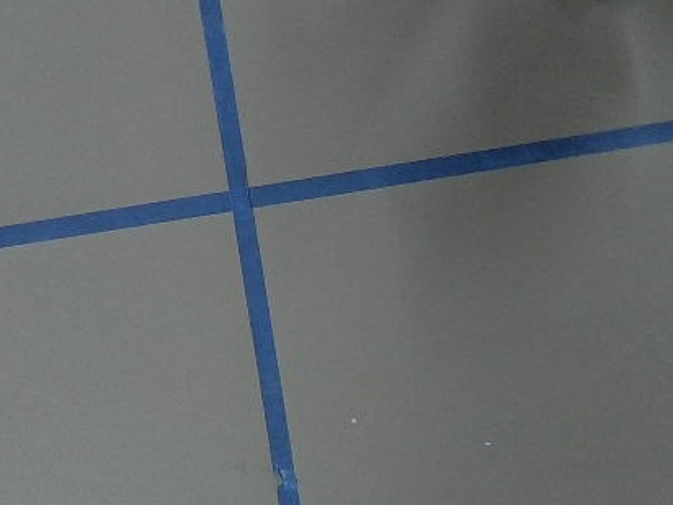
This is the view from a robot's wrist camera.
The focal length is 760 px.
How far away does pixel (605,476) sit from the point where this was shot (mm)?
375 mm.
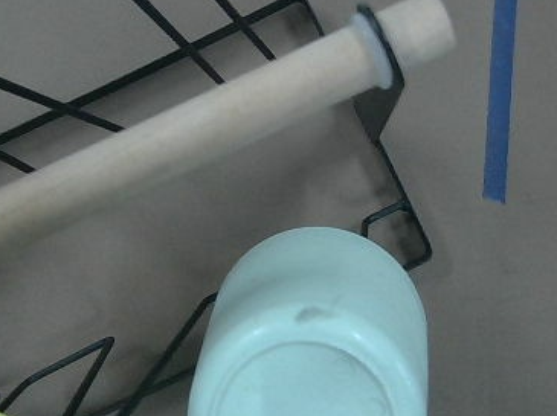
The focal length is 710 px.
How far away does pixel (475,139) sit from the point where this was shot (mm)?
317 mm.
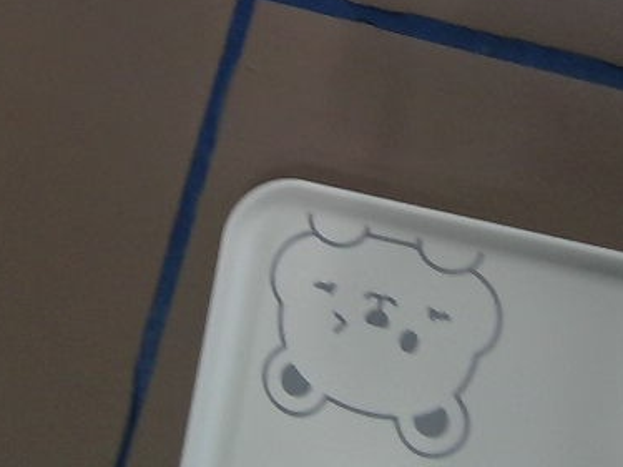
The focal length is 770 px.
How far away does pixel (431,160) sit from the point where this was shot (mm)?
329 mm.
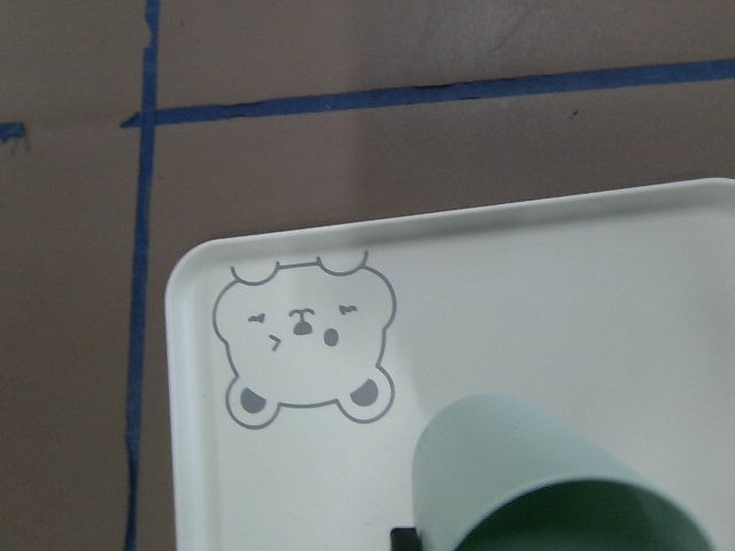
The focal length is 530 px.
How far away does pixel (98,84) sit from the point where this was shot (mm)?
323 mm.
